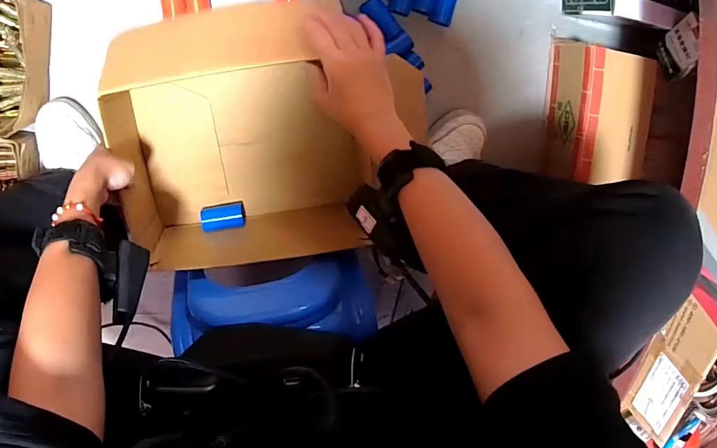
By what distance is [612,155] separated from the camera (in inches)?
21.77

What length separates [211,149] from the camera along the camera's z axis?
0.511 meters

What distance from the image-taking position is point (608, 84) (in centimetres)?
51.9

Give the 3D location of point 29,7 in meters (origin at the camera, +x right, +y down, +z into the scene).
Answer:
(-0.366, -0.233, 0.345)

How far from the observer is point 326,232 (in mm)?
526

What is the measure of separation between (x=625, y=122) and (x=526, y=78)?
0.549 ft

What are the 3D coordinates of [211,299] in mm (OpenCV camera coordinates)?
(-162, 89, 471)

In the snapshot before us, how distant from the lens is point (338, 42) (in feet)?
1.242

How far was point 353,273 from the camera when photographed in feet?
1.706

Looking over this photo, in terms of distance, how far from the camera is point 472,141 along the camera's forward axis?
57.3 cm

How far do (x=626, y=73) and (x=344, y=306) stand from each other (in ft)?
1.604

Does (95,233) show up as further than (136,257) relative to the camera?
No

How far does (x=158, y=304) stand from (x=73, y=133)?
0.290m

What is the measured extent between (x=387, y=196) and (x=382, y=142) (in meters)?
0.067

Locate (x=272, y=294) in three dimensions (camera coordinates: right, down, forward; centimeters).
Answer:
(-9.3, 7.9, 47.8)

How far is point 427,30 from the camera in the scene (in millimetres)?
516

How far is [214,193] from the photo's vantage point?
1.758 ft

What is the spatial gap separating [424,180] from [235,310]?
26.1 centimetres

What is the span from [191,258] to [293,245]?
12.2 centimetres
